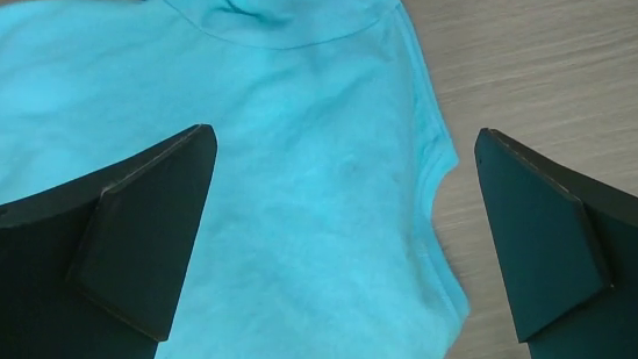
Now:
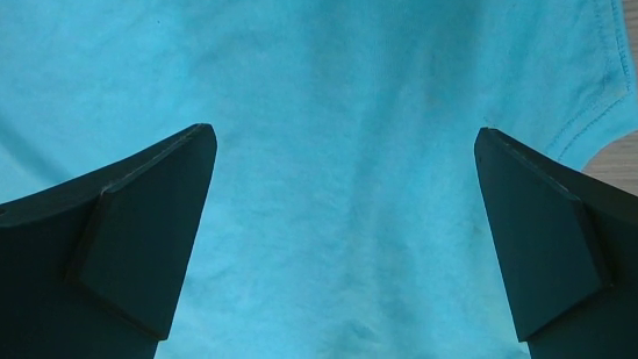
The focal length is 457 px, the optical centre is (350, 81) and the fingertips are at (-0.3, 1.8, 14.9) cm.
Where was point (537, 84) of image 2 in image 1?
[402, 147]
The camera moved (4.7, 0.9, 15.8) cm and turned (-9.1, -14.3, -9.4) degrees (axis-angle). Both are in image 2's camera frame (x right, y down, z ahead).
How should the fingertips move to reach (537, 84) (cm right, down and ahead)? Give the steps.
Match in image 1: (402, 147)
Lens distortion: small, but the shift is too small to rely on once the turn is undone
Depth by eye ≈ 22.3 cm
Right of the camera = (x - centre x) * depth / focal length = (537 - 350) * 22.3 / 457 = 9.1 cm
Down from the camera = (y - centre y) * depth / focal length = (84 - 81) * 22.3 / 457 = 0.1 cm
Offset = (right, down, depth) - fingertips = (9.1, 0.1, 22.3) - (-0.3, 1.8, 14.9) = (9.4, -1.7, 7.4) cm
Between the fingers? no
